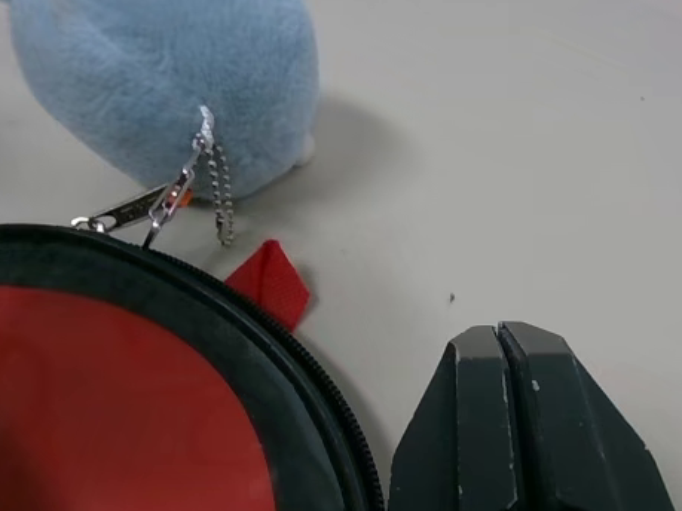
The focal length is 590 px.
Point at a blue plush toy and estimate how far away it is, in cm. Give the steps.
Position in the image: (171, 57)
Edge pixels: (18, 63), (318, 63)
Apparent span = 318 − 18 = 300 px
Real span ≈ 8.0 cm
Depth = focal length × real span / apparent span = 590 × 8.0 / 300 = 15.7 cm
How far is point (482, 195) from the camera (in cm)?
23.1
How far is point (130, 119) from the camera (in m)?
0.156
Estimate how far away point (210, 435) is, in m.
0.135
